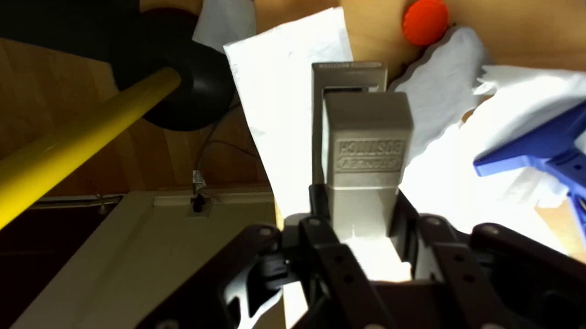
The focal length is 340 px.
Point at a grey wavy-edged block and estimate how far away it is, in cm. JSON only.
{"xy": [436, 82], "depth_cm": 24.1}
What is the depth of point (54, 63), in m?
0.988
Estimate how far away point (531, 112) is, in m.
0.261
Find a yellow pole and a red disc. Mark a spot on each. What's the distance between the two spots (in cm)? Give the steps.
Yellow pole: pixel (41, 163), depth ≈ 44.4 cm
Red disc: pixel (426, 17), depth ≈ 23.4 cm
Gap in the image plane ≈ 43.7 cm
Depth gap = 44.4 - 23.4 = 21.0 cm
Total distance = √(gap in the image plane² + depth gap²) = √(43.7² + 21.0²) = 48.5 cm
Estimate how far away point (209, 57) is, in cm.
92.6
